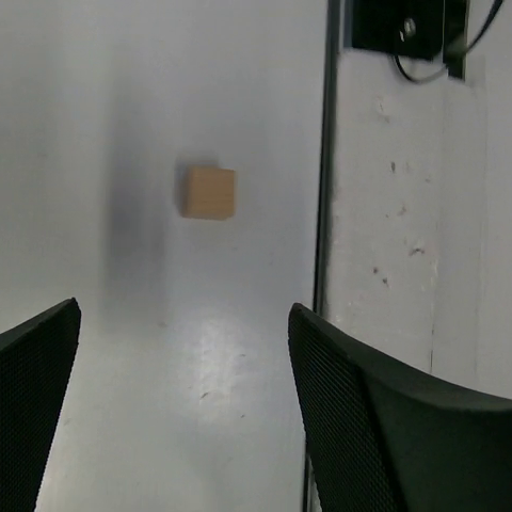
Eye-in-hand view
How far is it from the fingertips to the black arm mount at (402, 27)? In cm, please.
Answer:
28.6 centimetres
